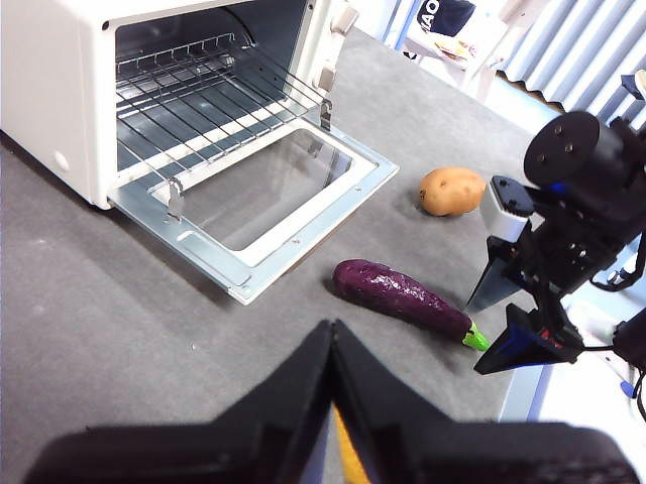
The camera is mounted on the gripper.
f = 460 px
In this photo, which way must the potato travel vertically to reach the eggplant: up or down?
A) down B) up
A

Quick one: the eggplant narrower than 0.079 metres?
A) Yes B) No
A

